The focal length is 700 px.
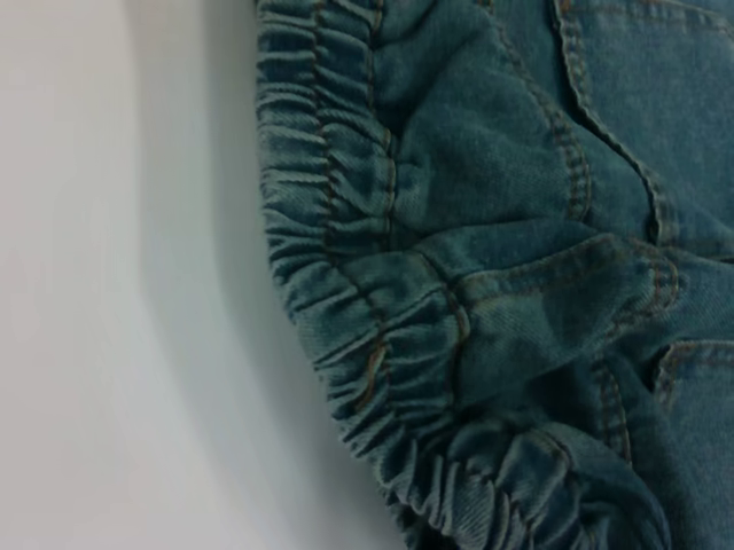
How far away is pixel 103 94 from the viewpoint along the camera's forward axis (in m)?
0.187

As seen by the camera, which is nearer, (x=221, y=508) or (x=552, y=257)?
(x=221, y=508)

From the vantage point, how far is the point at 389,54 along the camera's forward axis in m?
0.218

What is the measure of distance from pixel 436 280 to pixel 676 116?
15.0cm

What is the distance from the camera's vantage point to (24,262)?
0.555 feet

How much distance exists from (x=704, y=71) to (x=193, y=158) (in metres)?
0.225

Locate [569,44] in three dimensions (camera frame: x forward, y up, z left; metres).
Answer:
(0.263, 0.088, -0.079)

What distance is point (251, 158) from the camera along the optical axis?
203mm

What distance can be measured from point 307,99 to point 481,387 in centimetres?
9.8

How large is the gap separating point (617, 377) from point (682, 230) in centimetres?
6.7

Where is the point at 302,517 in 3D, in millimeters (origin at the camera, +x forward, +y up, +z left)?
(187, -64, 15)

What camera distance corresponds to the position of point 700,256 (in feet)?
0.847

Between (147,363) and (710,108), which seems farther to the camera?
(710,108)

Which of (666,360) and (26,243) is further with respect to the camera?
(666,360)

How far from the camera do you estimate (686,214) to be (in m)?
0.263

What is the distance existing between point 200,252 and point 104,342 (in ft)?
0.112

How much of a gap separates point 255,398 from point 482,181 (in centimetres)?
9.4

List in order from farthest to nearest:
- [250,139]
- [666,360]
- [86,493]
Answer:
[666,360] > [250,139] > [86,493]

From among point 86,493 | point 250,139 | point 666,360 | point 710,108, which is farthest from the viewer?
point 710,108

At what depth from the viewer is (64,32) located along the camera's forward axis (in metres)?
0.185

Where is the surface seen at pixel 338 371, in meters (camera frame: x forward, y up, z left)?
(0.186, -0.025, 0.005)

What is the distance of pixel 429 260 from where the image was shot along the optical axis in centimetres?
20.5

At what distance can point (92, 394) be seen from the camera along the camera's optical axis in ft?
0.558
